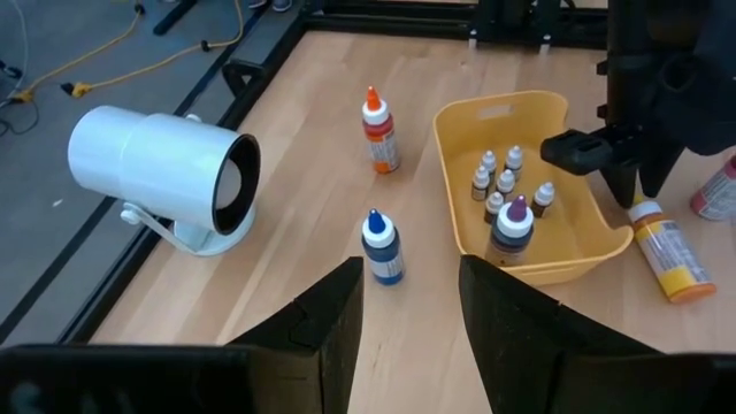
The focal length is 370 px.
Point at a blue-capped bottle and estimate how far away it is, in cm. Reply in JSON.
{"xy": [382, 243], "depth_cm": 32.3}
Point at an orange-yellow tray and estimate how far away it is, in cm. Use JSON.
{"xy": [495, 122], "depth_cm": 41.7}
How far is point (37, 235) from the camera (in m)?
1.685
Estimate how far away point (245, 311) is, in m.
0.402
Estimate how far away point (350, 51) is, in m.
0.636
